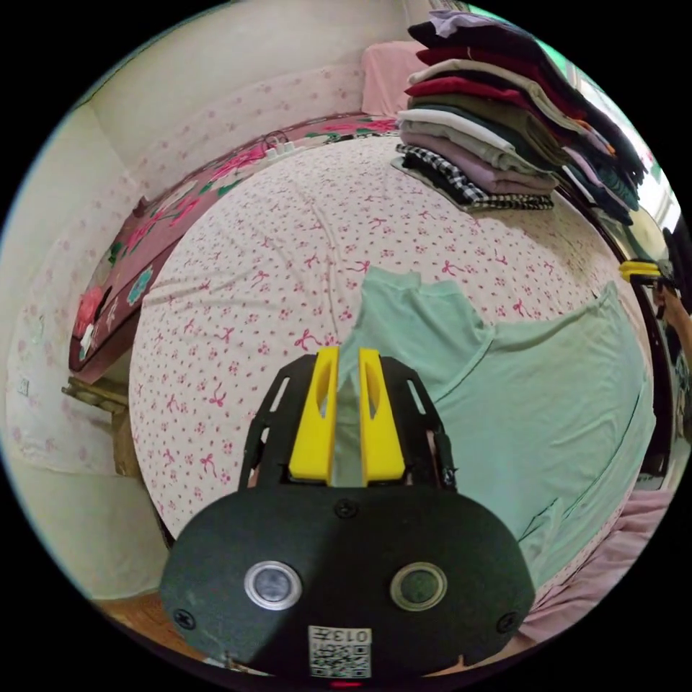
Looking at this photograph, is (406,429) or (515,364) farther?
(515,364)

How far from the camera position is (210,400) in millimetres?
201

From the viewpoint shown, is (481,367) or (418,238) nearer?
(481,367)

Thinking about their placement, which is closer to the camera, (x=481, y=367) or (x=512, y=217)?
(x=481, y=367)

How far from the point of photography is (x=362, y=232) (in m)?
0.256

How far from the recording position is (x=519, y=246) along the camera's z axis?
0.731 ft

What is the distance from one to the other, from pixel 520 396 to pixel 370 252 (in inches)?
9.47

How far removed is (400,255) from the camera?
234 millimetres

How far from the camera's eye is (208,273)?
0.896 ft

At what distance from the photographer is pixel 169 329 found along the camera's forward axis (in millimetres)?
248

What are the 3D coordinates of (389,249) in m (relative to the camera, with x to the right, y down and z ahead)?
(0.050, -0.131, 0.239)

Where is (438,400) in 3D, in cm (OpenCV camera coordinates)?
(8.1, 4.4, 17.4)

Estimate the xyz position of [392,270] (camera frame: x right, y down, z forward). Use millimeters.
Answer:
(50, -97, 227)

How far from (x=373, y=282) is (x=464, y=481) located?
225 mm

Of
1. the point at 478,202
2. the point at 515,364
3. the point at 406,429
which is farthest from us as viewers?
the point at 478,202

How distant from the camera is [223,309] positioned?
24.2 cm

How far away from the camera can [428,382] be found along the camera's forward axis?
0.594ft

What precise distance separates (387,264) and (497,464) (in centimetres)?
24.7

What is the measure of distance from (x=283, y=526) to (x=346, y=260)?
0.845ft

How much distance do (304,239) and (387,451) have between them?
292 millimetres

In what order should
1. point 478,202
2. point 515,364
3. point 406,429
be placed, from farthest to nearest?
1. point 478,202
2. point 515,364
3. point 406,429

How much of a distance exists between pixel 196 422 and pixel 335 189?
43.3cm

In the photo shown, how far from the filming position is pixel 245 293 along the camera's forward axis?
0.245m
